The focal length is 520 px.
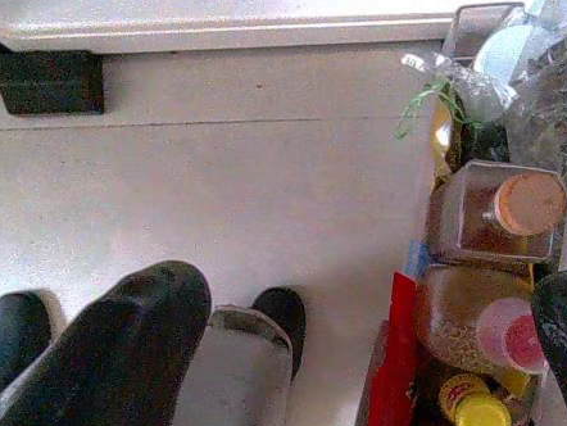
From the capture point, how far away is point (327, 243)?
2.094 ft

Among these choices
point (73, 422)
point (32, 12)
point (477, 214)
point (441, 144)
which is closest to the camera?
point (73, 422)

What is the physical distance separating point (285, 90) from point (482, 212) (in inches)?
16.15

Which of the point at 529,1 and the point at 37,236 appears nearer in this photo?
the point at 529,1

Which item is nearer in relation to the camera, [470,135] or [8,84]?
[470,135]

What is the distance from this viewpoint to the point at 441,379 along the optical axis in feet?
1.013

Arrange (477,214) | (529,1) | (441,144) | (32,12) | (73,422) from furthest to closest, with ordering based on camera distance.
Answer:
(32,12) > (529,1) > (441,144) > (477,214) > (73,422)

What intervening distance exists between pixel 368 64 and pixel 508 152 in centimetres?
31.9

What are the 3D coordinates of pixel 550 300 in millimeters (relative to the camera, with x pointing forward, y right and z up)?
(89, 49, -16)

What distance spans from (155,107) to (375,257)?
1.090 feet

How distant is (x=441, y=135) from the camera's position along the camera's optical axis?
1.198 feet

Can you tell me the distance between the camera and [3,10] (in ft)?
1.960

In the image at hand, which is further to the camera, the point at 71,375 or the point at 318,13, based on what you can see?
the point at 318,13

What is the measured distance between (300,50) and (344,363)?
393 mm

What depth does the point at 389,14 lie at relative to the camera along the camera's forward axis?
570mm

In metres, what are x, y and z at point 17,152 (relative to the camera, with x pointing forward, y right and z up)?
(0.683, -0.332, 0.076)

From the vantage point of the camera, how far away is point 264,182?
0.651 meters

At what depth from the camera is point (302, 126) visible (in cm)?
65.0

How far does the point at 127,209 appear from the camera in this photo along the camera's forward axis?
665 millimetres

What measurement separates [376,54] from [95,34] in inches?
12.84

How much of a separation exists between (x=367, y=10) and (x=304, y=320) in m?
0.364

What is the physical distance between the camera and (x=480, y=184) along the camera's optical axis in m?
0.292

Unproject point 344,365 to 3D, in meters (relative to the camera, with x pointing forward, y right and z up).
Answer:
(0.626, 0.076, -0.188)
